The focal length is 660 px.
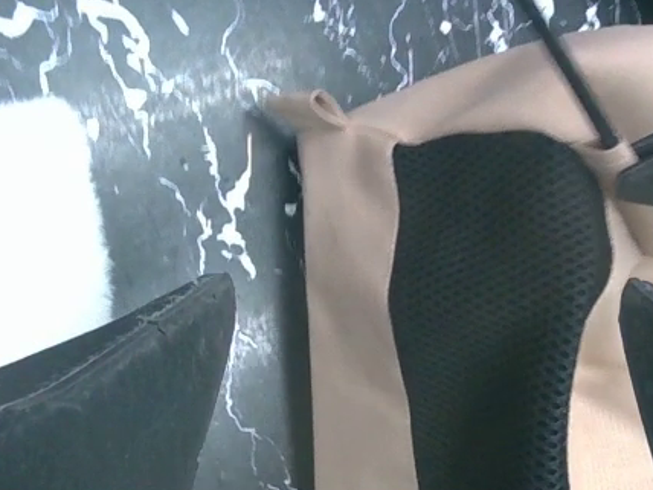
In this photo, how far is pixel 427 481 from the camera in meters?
0.264

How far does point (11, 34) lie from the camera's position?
0.272 metres

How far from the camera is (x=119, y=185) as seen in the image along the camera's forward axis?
11.38 inches

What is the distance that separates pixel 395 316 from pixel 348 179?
0.062 metres

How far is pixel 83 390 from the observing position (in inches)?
3.68

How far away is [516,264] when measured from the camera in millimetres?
231

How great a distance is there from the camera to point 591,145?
22.5 centimetres

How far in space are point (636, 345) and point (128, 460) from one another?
0.319ft

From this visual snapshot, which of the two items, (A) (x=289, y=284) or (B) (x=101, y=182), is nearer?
(B) (x=101, y=182)

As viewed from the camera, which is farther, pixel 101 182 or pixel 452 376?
pixel 101 182

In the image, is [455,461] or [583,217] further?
[455,461]

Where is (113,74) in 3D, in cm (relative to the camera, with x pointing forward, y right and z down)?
(28.7, -8.6, -7.1)

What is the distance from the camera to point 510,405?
234 millimetres

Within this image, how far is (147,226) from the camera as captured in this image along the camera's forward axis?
0.964 feet

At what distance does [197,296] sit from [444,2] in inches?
10.98

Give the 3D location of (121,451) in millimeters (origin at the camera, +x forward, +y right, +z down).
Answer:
(105, -29, 30)

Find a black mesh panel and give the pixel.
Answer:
(487, 299)

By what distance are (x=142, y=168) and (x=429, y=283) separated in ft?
0.428
